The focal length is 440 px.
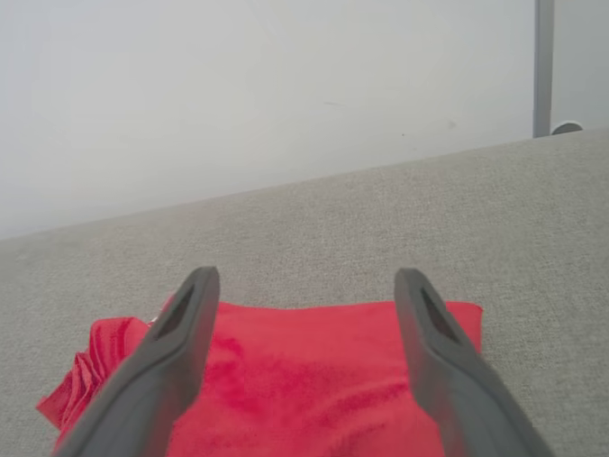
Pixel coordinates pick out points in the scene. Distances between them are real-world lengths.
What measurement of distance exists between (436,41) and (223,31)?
0.269 meters

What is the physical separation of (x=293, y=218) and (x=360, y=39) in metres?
0.289

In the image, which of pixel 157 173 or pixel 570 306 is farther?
pixel 157 173

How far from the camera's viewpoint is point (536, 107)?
22.78 inches

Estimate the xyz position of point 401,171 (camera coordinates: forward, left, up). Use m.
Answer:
(0.414, -0.091, 0.054)

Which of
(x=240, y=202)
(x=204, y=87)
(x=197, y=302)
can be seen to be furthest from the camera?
(x=204, y=87)

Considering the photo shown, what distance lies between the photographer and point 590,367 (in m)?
0.215

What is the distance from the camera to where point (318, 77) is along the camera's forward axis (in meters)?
0.575

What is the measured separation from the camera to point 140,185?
692mm

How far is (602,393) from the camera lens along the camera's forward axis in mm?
205

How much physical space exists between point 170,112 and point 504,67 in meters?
0.453

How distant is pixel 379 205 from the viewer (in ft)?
1.217

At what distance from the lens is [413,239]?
0.322 metres

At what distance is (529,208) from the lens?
0.321 metres

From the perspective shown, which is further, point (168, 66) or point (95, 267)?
point (168, 66)

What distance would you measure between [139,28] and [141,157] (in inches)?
7.51

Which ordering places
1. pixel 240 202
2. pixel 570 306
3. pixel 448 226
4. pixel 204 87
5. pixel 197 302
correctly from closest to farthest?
pixel 197 302, pixel 570 306, pixel 448 226, pixel 240 202, pixel 204 87

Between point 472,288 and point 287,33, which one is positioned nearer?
point 472,288

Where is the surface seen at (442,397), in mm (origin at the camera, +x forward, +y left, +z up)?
(77, -23, -29)

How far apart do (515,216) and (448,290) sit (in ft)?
0.299

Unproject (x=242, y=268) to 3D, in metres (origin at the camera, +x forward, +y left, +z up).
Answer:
(0.344, 0.048, -0.030)

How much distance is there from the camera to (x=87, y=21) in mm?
546

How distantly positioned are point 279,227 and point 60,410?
20.3 centimetres
